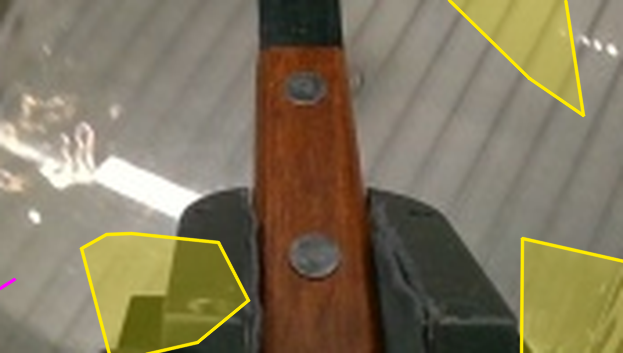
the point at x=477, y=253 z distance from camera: 18.0 centimetres.
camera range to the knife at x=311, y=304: 8.6 centimetres.
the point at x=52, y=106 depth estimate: 19.1 centimetres.
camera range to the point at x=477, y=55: 20.1 centimetres.
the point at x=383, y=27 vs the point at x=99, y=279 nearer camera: The point at x=99, y=279.
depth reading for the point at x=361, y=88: 19.6 centimetres.
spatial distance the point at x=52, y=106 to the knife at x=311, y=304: 12.8 centimetres.
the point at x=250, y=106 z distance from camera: 19.3 centimetres.
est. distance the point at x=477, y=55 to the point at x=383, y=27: 2.4 centimetres.
